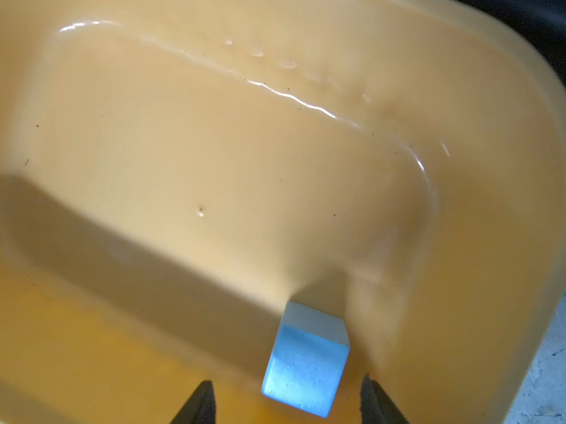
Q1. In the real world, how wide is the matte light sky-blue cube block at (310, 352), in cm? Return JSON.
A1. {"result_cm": 2.8}

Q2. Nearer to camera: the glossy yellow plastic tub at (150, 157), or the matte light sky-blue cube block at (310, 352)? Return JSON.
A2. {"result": "matte light sky-blue cube block"}

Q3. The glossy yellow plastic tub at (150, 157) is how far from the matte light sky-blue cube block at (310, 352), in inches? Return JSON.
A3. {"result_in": 4.7}

